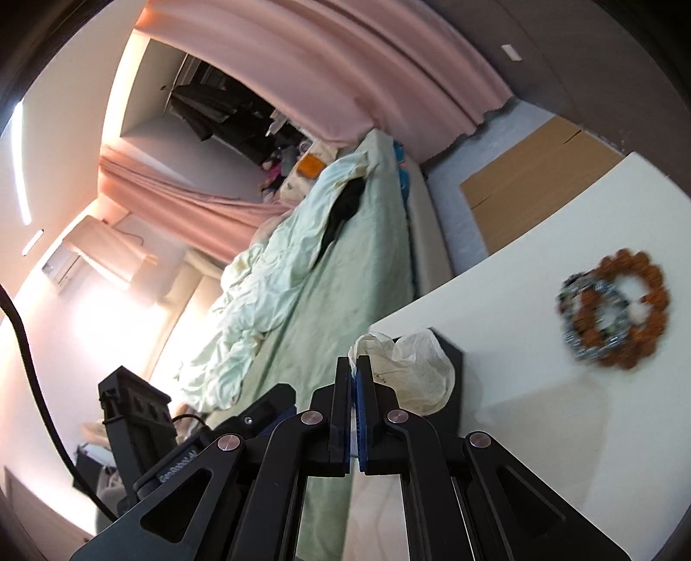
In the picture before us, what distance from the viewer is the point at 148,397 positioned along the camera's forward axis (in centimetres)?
17.2

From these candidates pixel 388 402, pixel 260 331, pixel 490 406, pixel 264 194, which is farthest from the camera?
pixel 264 194

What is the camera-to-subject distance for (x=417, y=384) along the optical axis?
0.476 feet

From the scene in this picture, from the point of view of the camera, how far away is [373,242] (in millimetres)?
577

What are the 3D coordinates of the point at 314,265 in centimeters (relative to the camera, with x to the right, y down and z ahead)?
(-10.4, -9.3, 78.6)

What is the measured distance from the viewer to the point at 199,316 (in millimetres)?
2088

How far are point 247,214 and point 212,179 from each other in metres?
0.540

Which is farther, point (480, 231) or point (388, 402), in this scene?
point (480, 231)

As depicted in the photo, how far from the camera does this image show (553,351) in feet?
0.533

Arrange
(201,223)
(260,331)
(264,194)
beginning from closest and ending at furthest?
1. (260,331)
2. (201,223)
3. (264,194)

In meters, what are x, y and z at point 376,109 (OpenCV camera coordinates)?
(0.154, -1.061, 1.231)

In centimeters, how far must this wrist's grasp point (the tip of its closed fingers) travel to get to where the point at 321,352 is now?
35.8

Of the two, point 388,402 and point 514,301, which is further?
point 514,301

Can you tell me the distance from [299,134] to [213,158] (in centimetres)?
88.7

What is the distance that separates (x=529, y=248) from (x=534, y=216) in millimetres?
697

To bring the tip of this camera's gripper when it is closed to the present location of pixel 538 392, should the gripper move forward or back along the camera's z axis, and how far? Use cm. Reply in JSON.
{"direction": "forward", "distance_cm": 2.8}

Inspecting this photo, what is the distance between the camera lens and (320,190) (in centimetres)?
81.2

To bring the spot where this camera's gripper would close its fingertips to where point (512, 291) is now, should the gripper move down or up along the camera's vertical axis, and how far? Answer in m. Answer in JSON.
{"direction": "up", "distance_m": 0.042}

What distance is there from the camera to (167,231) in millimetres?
2004

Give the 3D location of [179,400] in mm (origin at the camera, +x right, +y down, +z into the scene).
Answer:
(-943, 575, 1170)

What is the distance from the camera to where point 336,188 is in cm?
76.6

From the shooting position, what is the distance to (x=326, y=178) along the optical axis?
0.809 m

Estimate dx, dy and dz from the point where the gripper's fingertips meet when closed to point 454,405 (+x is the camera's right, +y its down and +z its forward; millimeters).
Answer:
(89, 57, 73)

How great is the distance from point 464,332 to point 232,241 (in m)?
2.241

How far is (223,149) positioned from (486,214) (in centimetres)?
240.6

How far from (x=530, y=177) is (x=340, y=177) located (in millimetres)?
740

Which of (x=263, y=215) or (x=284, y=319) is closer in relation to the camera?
(x=284, y=319)
